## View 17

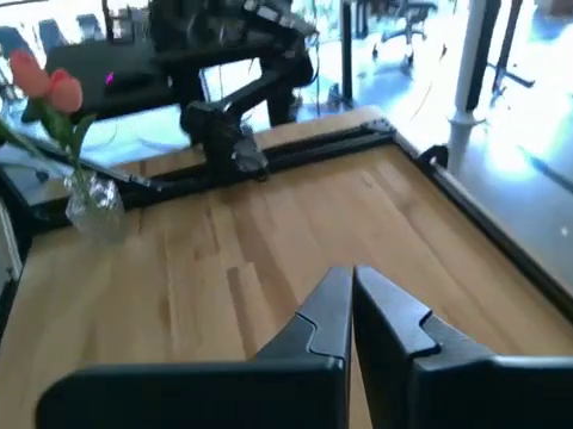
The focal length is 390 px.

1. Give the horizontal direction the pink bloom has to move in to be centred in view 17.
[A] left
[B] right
B
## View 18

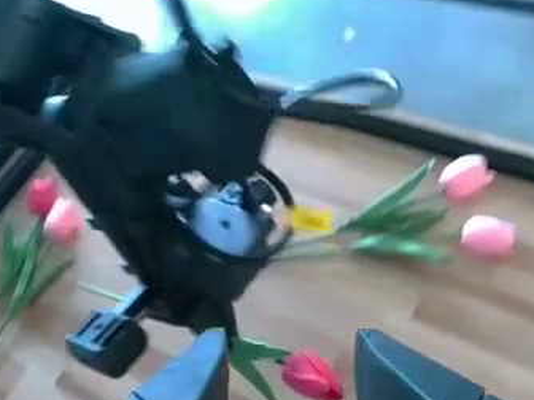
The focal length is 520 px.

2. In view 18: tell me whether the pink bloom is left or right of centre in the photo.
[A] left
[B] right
B
